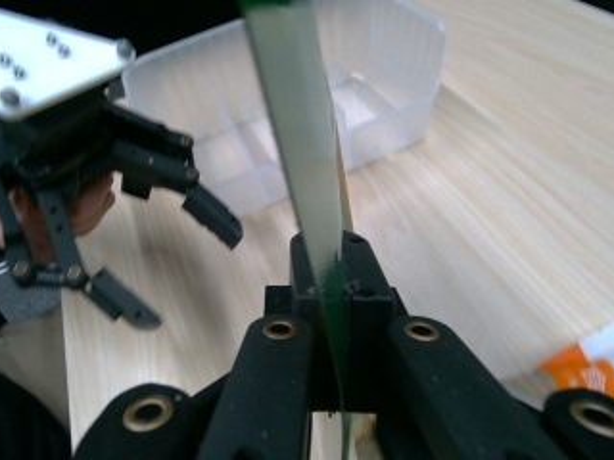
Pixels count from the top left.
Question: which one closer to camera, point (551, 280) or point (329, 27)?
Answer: point (551, 280)

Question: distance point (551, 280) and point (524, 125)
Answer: 16.0 cm

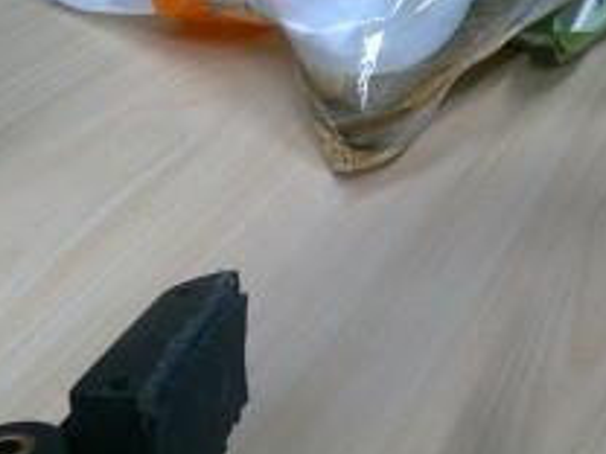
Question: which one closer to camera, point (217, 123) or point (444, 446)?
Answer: point (444, 446)

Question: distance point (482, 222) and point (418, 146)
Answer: 4.3 cm

